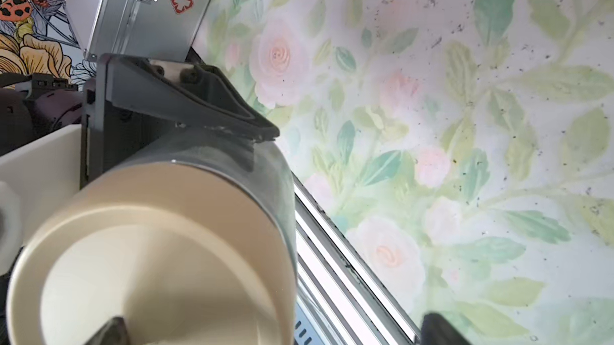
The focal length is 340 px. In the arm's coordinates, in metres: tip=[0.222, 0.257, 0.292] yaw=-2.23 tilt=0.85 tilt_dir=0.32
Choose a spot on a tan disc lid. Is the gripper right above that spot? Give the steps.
Tan disc lid: pixel (162, 249)
Where the gripper would land: (275, 329)
Error right in the picture ≈ -0.014 m
Error up in the picture ≈ 0.025 m
Picture right, in the arm's axes = (cos(yaw), sin(yaw)) = (cos(-2.23), sin(-2.23)) = (-0.612, -0.790)
Picture up, in the arm's axes = (-sin(yaw), cos(yaw)) = (0.790, -0.612)
Move = error right × picture right + error up × picture up = -0.014 × (-0.612, -0.790) + 0.025 × (0.790, -0.612) = (0.028, -0.004) m
New position = tip + move = (0.222, 0.257) + (0.028, -0.004) = (0.250, 0.253) m
Length of the move = √(0.028² + (-0.004)²) = 0.028 m
Lined up (within 0.02 m)? 0.028 ≥ 0.02, so no
